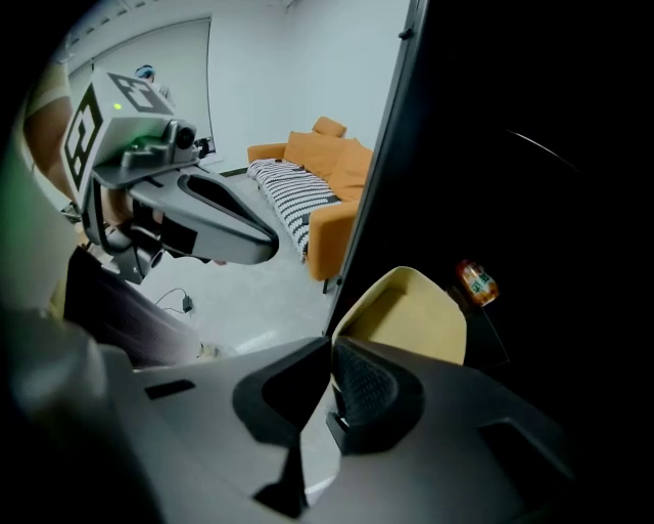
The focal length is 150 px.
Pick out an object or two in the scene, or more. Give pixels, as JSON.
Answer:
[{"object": "orange-labelled drink", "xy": [476, 285]}]

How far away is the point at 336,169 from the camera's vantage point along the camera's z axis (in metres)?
0.97

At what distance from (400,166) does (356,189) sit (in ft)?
2.38

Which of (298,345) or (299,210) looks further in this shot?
(299,210)

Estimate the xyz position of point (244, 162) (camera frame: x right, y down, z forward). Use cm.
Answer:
(-124.6, -146.2, 187.7)

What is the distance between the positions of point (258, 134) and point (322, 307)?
2.26m

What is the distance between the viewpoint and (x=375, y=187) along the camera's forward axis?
0.566ft

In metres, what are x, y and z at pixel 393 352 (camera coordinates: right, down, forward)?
(0.037, 0.052, 0.076)

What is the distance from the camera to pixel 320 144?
1049 millimetres

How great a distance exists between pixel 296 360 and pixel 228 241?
3.15 inches

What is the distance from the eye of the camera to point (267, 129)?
154.9 cm

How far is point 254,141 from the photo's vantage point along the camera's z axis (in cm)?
165.5

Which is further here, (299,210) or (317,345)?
(299,210)

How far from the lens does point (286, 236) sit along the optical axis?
1.20 meters

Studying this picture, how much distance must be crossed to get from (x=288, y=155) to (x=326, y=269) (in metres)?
1.43

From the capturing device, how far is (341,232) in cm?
60.8

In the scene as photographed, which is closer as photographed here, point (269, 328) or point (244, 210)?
point (244, 210)

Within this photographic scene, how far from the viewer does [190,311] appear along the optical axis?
0.71 metres
